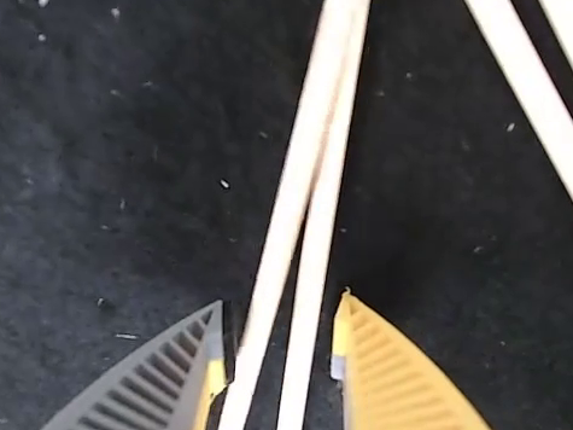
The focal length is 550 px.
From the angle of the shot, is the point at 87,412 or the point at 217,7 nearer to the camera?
the point at 87,412

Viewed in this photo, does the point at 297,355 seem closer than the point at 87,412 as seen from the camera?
No

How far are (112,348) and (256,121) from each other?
0.066m

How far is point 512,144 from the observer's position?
0.362 ft

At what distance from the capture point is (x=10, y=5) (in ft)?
0.369

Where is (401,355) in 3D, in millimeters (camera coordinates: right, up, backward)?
(22, -27, -105)

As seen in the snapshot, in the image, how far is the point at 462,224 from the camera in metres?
0.115

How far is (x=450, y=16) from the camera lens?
10.5 cm

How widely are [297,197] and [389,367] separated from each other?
3.9 cm

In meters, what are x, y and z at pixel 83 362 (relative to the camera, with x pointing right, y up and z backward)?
(-0.051, -0.037, -0.134)

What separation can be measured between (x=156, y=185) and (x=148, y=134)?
0.036ft

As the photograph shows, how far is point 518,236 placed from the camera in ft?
0.377

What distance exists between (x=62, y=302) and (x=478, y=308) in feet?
0.315

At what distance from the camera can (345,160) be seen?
0.114m

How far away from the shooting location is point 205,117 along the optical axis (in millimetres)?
114

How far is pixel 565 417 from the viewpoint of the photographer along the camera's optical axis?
125 mm

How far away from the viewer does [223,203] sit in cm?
11.9

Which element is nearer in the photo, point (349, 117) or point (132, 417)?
point (132, 417)

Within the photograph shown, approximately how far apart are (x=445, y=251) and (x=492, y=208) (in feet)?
0.042

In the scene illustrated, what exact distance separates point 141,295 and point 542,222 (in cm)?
8.8

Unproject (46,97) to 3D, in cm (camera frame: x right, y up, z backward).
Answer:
(-5.2, 2.5, -11.7)
